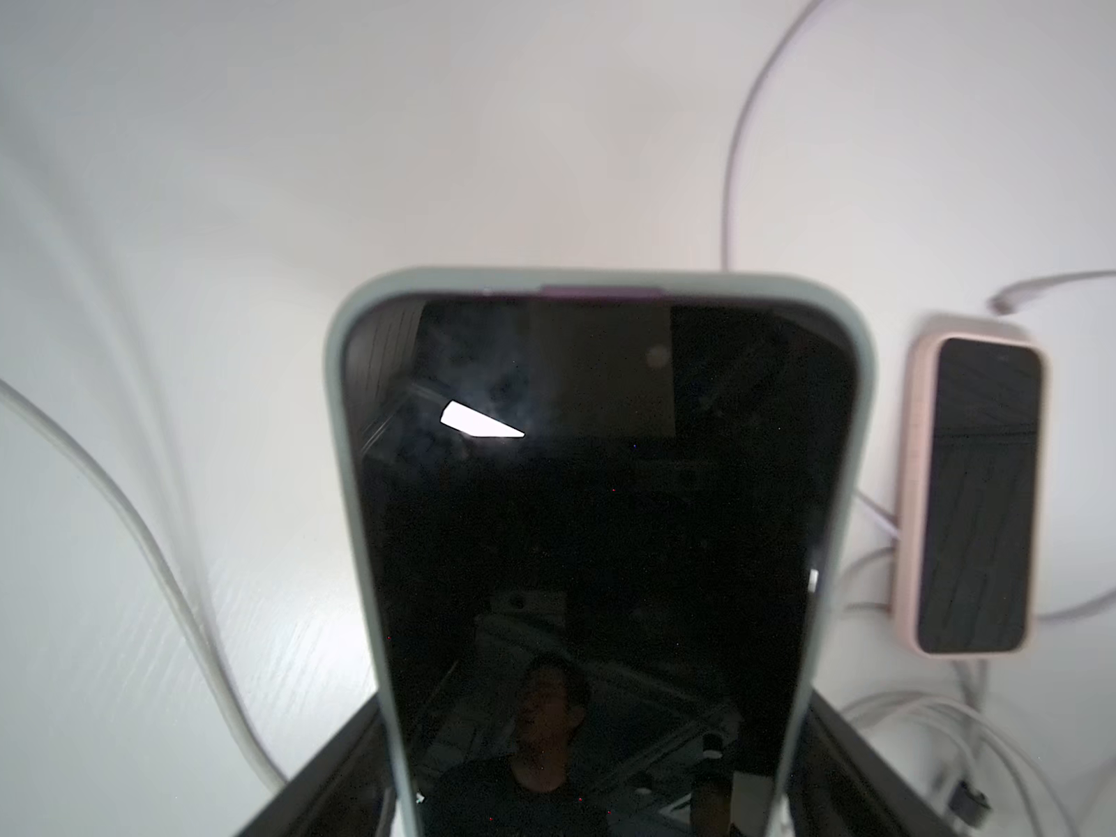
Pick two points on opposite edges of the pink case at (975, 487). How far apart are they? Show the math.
Physical size ≈ 6.8 cm
Opposite edges: (897, 483), (1039, 492)
Size in the image = √((1039 − 897)² + (492 − 483)²) = 142 px
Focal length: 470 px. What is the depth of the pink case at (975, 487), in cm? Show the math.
Depth = focal length × physical size / size in the image = 470 × 6.8 / 142 = 22.5 cm
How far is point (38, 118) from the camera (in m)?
0.168
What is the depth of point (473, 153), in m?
0.193
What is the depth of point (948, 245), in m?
0.232
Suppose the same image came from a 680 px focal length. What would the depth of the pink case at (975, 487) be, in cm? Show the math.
Depth = focal length × physical size / size in the image = 680 × 6.8 / 142 = 32.6 cm
